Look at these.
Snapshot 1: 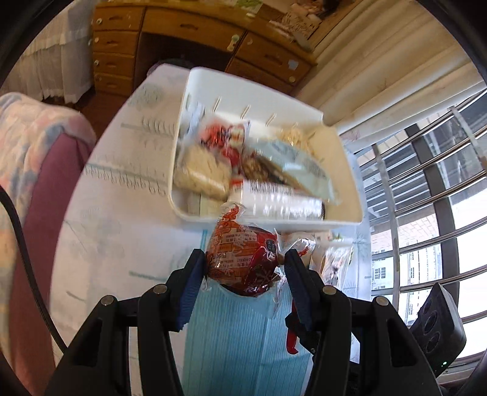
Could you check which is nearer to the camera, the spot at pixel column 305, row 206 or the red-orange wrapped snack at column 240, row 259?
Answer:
the red-orange wrapped snack at column 240, row 259
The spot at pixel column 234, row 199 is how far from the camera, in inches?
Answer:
9.5 inches
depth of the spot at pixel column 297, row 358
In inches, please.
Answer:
9.5 inches
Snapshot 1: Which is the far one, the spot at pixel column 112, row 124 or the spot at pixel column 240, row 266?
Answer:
the spot at pixel column 112, row 124
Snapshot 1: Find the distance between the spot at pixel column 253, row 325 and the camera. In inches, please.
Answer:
9.3 inches
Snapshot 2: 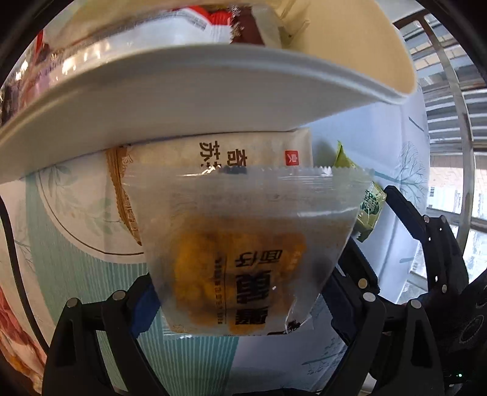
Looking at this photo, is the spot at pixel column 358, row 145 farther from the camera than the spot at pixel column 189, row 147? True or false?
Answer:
true
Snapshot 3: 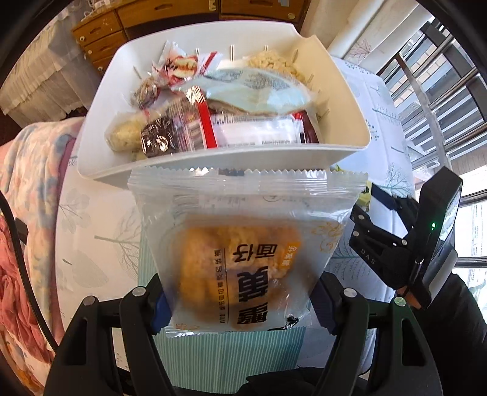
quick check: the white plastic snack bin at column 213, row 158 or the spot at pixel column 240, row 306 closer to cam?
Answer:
the spot at pixel column 240, row 306
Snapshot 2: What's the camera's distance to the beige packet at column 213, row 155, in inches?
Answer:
3.7 inches
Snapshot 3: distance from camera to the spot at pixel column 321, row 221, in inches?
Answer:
2.6 inches
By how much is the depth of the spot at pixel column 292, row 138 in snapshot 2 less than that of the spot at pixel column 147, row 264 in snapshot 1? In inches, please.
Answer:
4.2 inches
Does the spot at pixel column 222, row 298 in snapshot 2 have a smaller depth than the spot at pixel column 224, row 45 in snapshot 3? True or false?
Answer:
true
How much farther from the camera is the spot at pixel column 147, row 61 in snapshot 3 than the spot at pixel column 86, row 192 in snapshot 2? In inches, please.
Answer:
5.4 inches
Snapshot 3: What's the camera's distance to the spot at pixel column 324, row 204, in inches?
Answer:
2.5 inches
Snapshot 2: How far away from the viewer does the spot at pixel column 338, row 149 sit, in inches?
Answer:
4.3 inches
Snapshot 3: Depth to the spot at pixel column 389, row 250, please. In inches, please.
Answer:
5.5 inches
